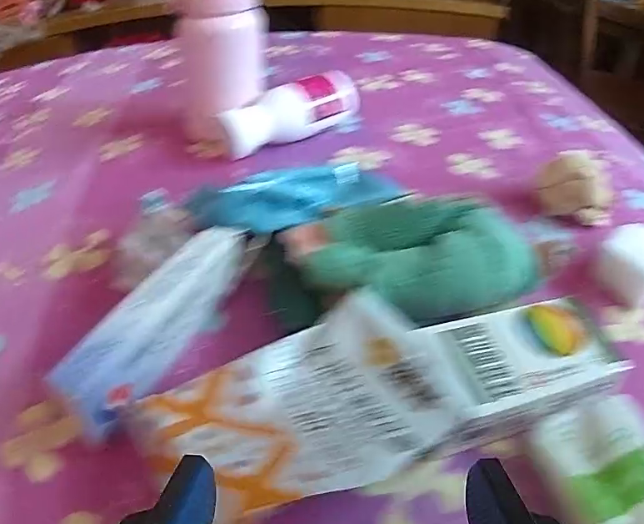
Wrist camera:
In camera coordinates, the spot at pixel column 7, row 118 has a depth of 50 centimeters.
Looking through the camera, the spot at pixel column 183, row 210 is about 27 centimeters away.
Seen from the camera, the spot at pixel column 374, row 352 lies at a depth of 20 centimeters.
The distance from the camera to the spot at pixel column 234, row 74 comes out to 38 centimeters.
